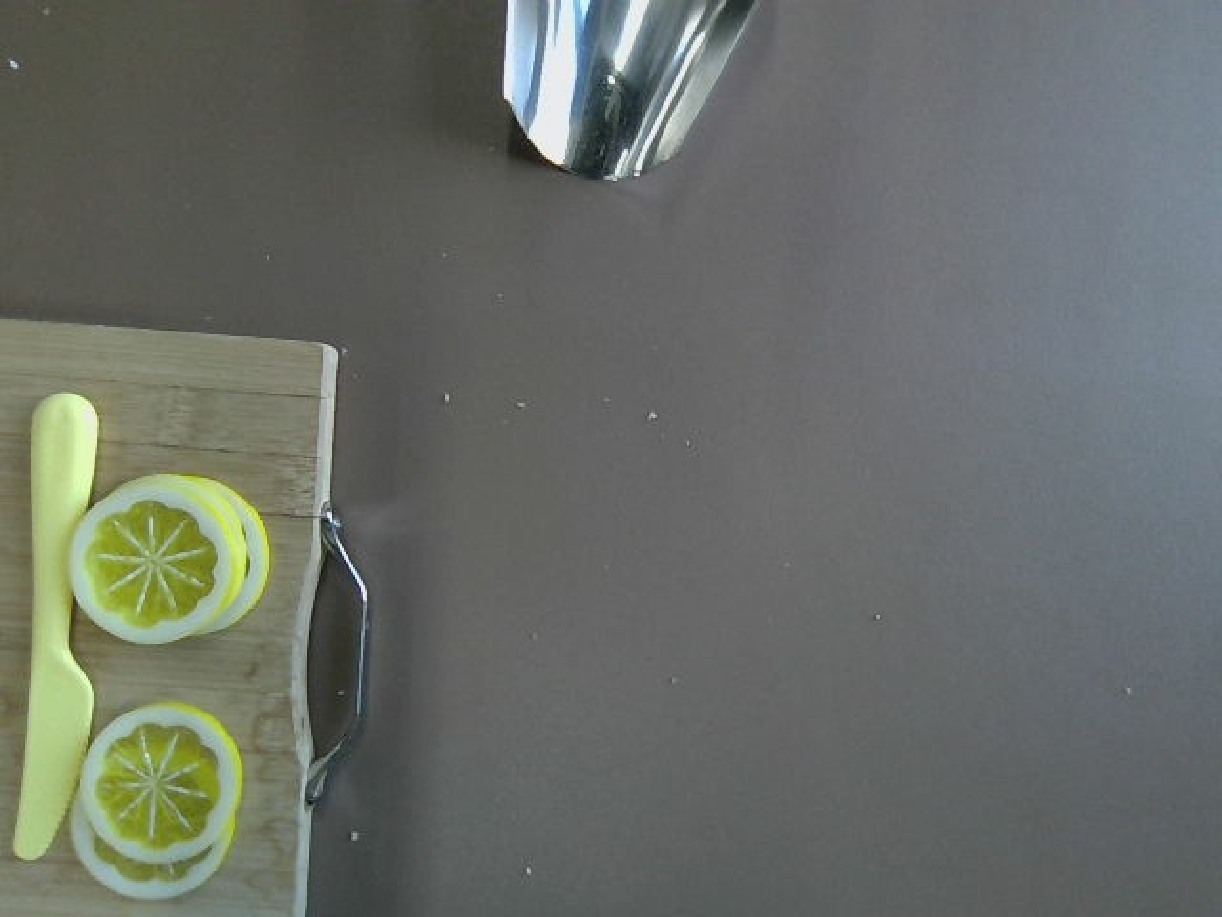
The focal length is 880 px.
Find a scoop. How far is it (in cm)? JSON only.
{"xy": [615, 71], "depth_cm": 32.2}
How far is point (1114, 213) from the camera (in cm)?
34.9
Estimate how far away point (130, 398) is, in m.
0.319
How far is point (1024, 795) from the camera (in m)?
0.356
